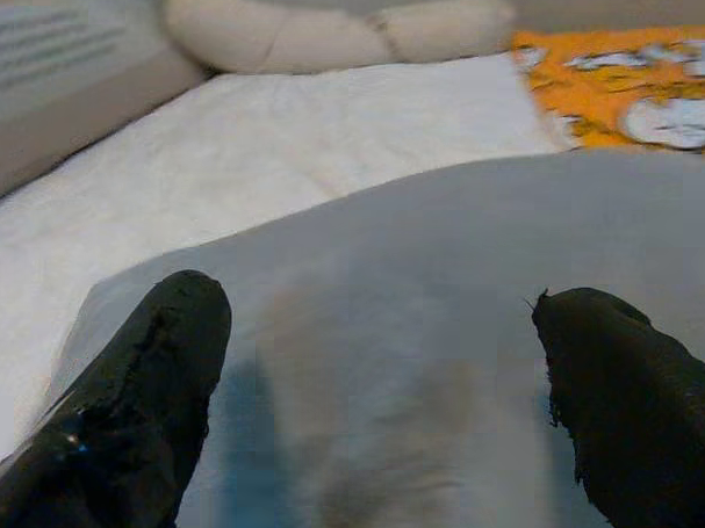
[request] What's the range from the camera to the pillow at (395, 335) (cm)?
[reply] around 12.6 centimetres
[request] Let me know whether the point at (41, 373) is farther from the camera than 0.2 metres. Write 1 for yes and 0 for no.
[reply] 1
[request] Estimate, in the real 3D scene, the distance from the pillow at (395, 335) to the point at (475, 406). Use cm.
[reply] around 2.7 centimetres
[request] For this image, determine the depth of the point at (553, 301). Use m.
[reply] around 0.101 metres
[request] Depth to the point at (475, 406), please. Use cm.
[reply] around 11.2 centimetres
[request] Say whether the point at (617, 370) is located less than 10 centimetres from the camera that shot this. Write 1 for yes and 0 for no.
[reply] 1
